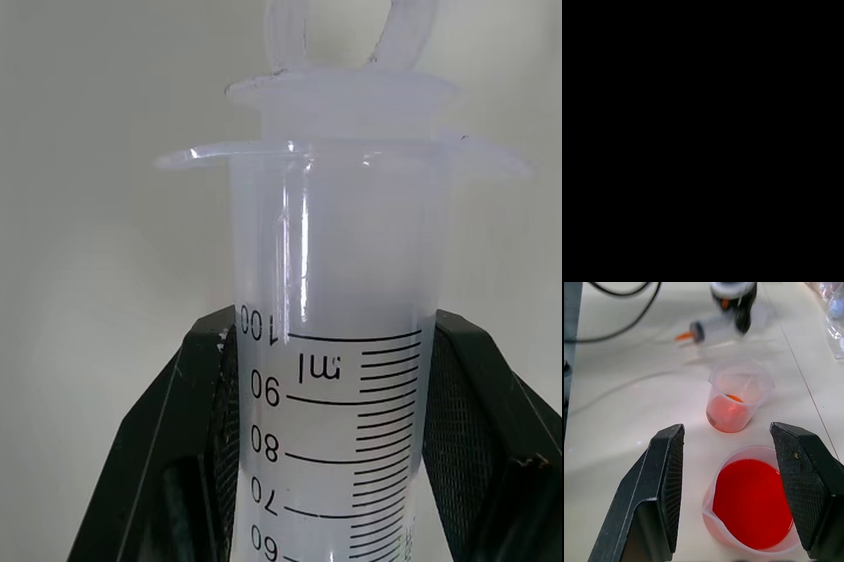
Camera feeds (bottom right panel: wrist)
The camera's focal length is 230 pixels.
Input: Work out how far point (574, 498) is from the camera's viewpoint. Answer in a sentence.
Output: It's roughly 0.273 m from the lens.
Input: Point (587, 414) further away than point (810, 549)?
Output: Yes
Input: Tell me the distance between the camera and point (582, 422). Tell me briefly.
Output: 0.316 m, roughly.
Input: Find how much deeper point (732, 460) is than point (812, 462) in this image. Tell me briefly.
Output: Around 0.152 m deeper.
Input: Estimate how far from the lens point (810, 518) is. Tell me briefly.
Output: About 0.067 m.
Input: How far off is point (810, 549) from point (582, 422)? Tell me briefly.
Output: Looks like 0.321 m.
